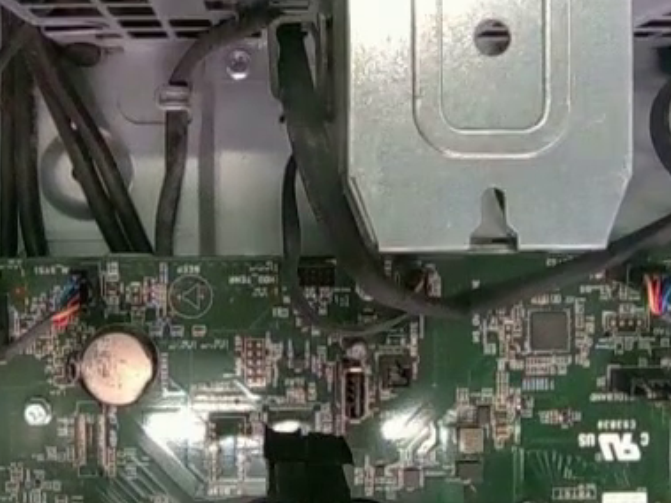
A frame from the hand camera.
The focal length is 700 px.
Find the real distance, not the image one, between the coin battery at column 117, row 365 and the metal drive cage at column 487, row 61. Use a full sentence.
As the crow flies, the coin battery at column 117, row 365 to the metal drive cage at column 487, row 61 is 13.0 centimeters.
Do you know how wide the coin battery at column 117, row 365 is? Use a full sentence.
Measured across, the coin battery at column 117, row 365 comes to 2.2 centimeters.
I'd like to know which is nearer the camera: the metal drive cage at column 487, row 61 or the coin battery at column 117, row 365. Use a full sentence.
Of the metal drive cage at column 487, row 61 and the coin battery at column 117, row 365, the shallower in depth is the metal drive cage.
